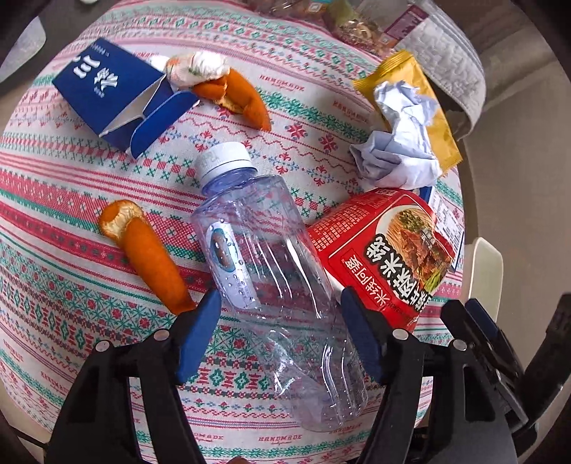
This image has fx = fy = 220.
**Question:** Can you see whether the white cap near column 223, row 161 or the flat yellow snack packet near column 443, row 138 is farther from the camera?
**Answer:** the flat yellow snack packet

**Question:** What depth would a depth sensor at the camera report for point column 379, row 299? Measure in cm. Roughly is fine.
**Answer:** 12 cm

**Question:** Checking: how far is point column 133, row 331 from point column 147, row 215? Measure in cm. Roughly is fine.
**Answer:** 8 cm

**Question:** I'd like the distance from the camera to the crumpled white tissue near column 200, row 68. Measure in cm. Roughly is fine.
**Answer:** 11 cm

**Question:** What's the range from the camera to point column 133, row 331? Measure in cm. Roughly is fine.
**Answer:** 11 cm

